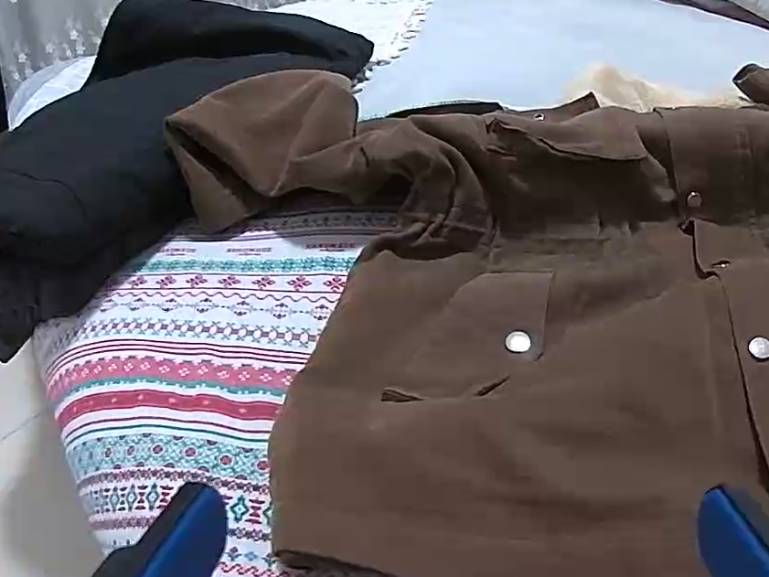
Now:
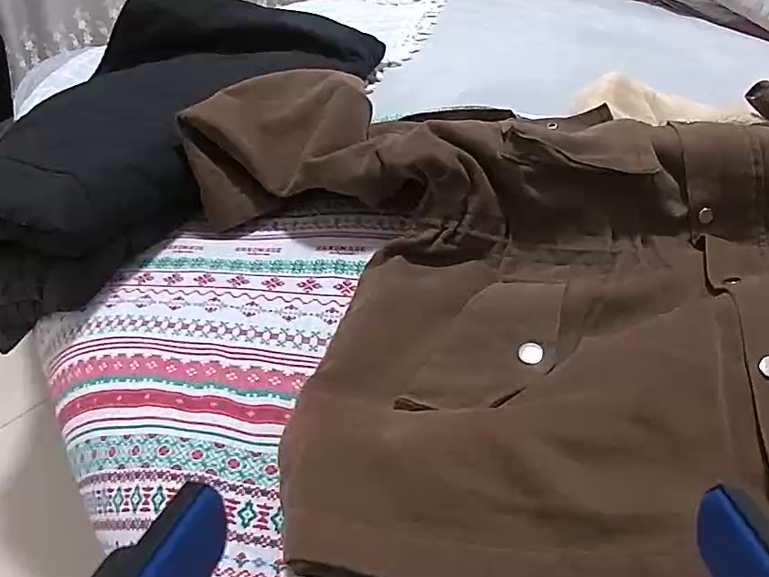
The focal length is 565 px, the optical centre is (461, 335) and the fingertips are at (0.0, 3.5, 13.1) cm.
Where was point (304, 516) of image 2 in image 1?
[292, 508]
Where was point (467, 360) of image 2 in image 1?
[454, 352]
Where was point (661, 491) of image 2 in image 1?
[649, 477]
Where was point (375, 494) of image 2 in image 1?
[362, 486]
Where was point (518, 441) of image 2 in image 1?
[504, 429]
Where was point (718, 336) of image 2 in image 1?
[706, 320]
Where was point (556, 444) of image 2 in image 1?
[542, 432]
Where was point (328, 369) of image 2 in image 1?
[317, 365]
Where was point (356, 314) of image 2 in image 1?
[344, 309]
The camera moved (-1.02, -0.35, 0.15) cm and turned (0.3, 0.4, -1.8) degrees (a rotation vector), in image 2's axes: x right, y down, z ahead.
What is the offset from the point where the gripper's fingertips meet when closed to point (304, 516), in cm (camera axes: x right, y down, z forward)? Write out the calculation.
In image 1: (292, 508)
Lens distortion: too large to triangulate
Depth by eye ≈ 23.3 cm
Right of the camera ≈ -6.9 cm
Down from the camera ≈ 8.0 cm
From the fingertips = (right, down, depth) - fingertips = (-6.9, 8.0, 23.3) - (0.0, 3.5, 13.1) = (-6.9, 4.5, 10.2) cm
Is that point where the fingertips would close? no
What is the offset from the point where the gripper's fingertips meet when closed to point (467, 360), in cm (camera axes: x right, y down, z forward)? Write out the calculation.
In image 1: (454, 352)
Lens distortion: small
Without the rotation = (454, 352) rotated by (-0.3, -0.4, 1.8) degrees = (449, 355)
Parallax in x = 449 - 467 = -18 px
Pixels from centre = 449 - 461 = -12 px
Depth = (focal length * move right - pixels from centre * move ahead) / parallax = (565 * (-1.02) - (-12) * 0.15) / (-18) = (-576.3 - (-1.8)) / (-18) = -574.5 / (-18) = 31.9 cm
Right of the camera = (x - centre x) * depth / focal length = (467 - 461) * 31.9 / 565 = 0.3 cm
Down from the camera = (y - centre y) * depth / focal length = (360 - 335) * 31.9 / 565 = 1.4 cm
From the fingertips = (right, down, depth) - fingertips = (0.3, 1.4, 31.9) - (0.0, 3.5, 13.1) = (0.3, -2.1, 18.8) cm
Is that point where the fingertips would close? no
